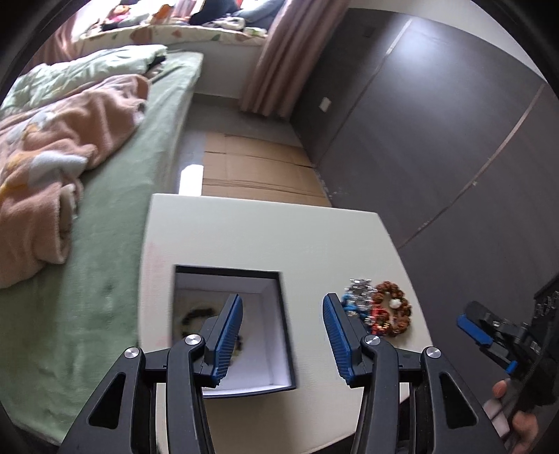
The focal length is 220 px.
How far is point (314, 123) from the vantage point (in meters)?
1.290

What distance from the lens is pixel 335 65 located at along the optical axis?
1.029 meters

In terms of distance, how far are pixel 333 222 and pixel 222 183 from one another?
73.9 centimetres

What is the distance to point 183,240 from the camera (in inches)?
9.91

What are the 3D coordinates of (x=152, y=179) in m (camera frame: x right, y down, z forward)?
(-0.212, -0.104, 0.297)

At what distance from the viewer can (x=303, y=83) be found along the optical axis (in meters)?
1.287

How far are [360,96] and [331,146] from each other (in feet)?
1.150

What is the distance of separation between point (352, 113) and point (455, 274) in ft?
3.037

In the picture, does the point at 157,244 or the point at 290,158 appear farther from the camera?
the point at 290,158

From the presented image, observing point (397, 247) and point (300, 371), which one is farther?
point (397, 247)

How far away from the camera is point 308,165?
1313mm

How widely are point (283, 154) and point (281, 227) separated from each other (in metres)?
1.097

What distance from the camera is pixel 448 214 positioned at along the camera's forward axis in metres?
0.556

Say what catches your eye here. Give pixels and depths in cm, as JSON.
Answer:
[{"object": "worktop", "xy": [265, 237], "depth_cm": 30.3}, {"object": "open box", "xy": [284, 335], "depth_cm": 18.3}, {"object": "bed", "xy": [115, 251], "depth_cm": 20.5}]

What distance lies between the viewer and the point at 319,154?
1258 millimetres

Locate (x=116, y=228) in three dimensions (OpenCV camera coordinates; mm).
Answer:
(-215, -19, 220)

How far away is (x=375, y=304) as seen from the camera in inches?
11.74

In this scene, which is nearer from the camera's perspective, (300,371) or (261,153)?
(300,371)
